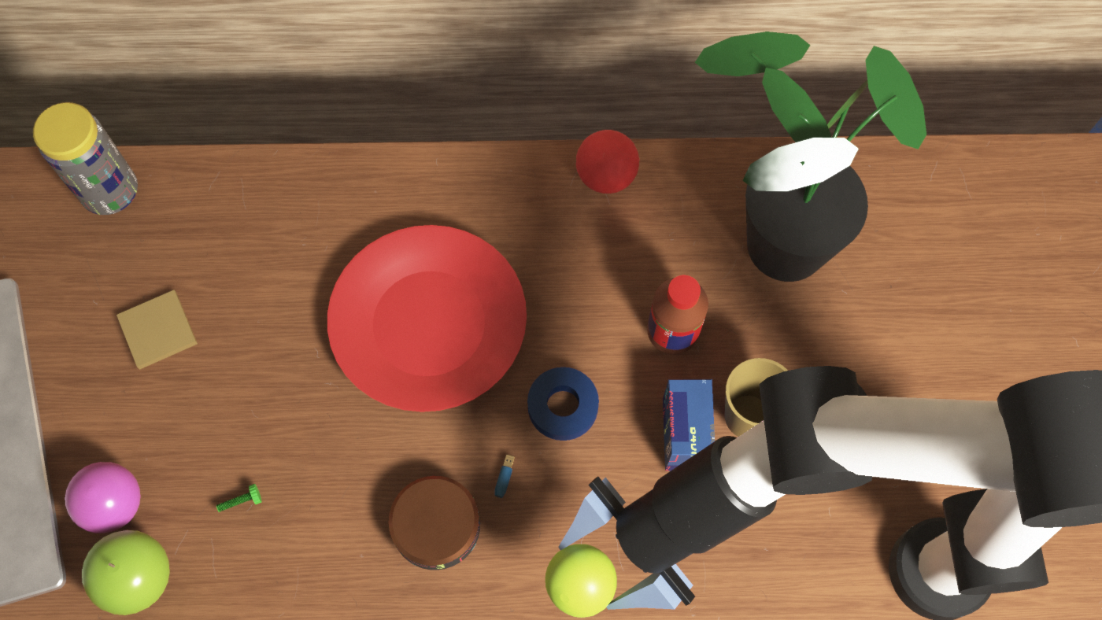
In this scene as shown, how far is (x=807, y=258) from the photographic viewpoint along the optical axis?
116.9 cm

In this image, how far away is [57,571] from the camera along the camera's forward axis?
3.764 feet

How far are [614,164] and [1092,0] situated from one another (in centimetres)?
64.4

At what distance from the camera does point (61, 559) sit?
1157 millimetres

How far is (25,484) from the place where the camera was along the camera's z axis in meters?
1.177

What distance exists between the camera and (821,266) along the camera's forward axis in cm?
122.9

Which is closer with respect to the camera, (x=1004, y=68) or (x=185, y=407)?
(x=185, y=407)

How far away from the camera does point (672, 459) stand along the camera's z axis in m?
1.153

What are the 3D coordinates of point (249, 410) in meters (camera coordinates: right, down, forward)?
(-0.300, 0.100, 1.217)

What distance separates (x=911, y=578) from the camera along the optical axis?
1125mm

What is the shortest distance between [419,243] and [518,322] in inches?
5.38

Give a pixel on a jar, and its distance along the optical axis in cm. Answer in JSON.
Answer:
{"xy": [85, 158], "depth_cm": 118.5}

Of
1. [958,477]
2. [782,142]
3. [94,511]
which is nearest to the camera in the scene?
[958,477]

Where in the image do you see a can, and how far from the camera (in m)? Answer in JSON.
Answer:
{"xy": [434, 522], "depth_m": 1.142}

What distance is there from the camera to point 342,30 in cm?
147.2

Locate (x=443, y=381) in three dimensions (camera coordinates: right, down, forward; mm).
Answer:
(-108, 71, 1220)

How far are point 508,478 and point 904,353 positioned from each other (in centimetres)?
42.2

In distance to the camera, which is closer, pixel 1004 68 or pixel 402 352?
pixel 402 352
